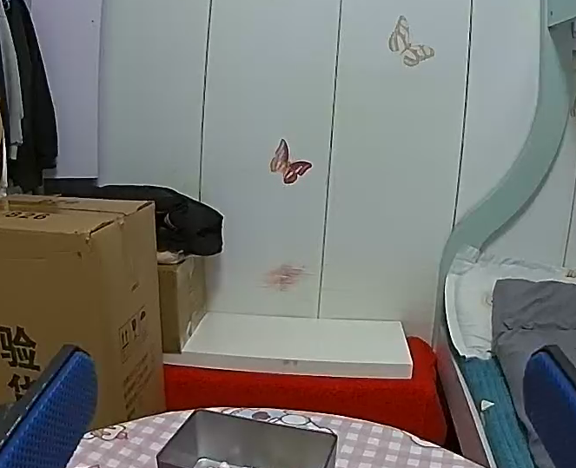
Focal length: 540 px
[INFO] lens-to-surface at <235, 166> distance (meters): 1.64
[INFO] depth diff the surface at <217, 139> - the surface at <3, 364> (meters): 0.56
[INFO] the surface at <99, 358> camera distance (meters): 1.03
